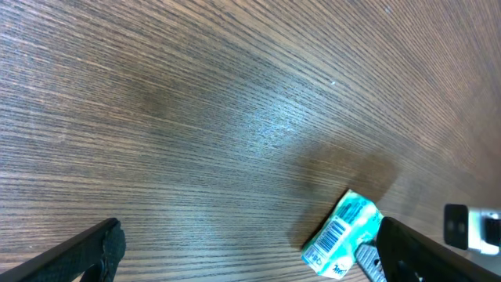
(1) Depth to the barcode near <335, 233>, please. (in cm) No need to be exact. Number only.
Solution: 21
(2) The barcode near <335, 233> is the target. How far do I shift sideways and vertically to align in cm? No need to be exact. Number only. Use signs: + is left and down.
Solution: -7, +9
